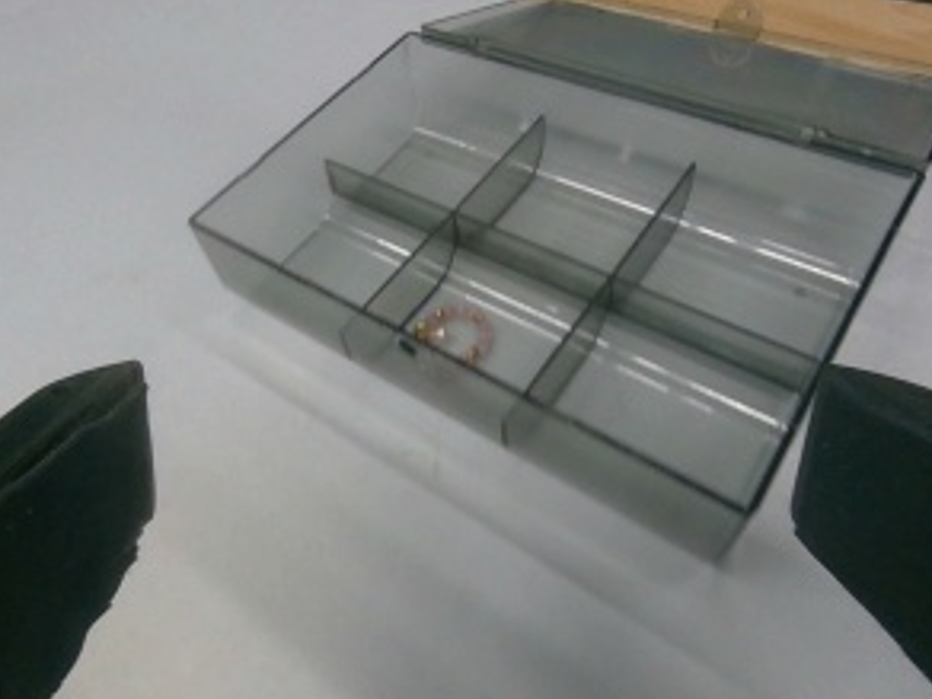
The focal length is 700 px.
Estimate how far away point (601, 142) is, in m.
0.255
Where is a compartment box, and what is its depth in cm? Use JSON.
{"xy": [572, 218], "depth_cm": 25.7}
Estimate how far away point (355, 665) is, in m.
0.181
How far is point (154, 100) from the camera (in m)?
0.353
